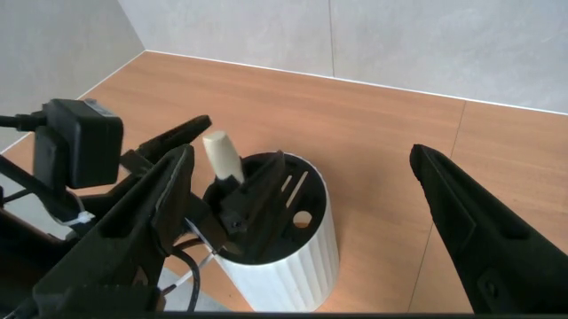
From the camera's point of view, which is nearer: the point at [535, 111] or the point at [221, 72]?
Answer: The point at [535, 111]
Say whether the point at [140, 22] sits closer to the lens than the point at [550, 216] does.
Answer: No
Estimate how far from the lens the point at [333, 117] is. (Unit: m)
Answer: About 0.706 m
